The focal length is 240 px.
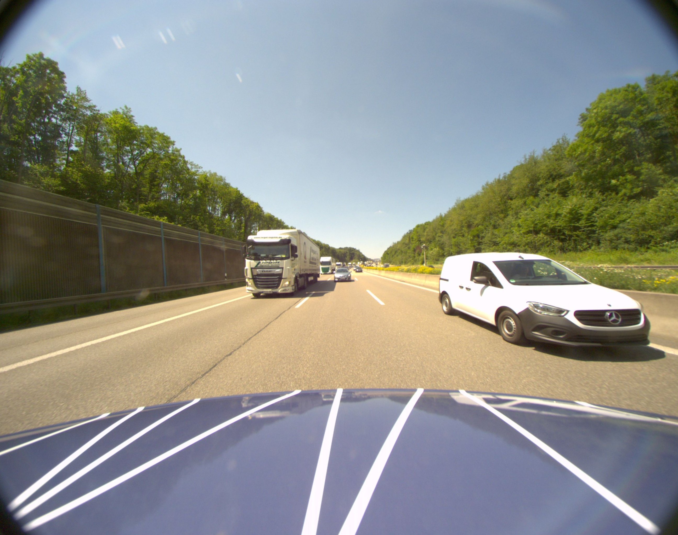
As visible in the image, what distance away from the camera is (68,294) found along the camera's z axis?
32.9 feet

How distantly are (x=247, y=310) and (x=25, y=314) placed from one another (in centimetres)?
665

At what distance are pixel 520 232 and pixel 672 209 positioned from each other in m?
20.4

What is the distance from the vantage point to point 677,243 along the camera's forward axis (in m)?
22.8

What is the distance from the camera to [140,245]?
544 inches

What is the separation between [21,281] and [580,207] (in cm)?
5173

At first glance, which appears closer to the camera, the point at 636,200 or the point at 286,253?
the point at 286,253

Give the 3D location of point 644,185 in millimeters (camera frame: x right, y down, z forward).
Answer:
(37717, -10542, 29525)

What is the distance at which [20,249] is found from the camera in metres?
8.62

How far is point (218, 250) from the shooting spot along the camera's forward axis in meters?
22.3

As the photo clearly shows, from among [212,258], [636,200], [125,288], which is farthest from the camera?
[636,200]

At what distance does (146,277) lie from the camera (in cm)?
1411

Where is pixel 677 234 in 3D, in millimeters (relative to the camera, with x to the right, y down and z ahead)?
(33160, -3451, 23415)

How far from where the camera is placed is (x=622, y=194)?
3072 cm

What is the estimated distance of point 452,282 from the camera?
255 inches

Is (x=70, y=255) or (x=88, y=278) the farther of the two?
(x=88, y=278)

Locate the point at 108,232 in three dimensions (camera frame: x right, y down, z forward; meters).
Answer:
(-11.69, -1.91, 12.03)

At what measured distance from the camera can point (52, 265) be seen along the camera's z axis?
31.3ft

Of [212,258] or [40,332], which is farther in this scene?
[212,258]

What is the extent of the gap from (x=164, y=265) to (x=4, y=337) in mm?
9565

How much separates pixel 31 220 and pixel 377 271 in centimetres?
3928

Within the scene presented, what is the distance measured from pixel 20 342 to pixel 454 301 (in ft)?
37.7

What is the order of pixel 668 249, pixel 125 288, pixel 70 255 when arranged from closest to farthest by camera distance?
1. pixel 70 255
2. pixel 125 288
3. pixel 668 249
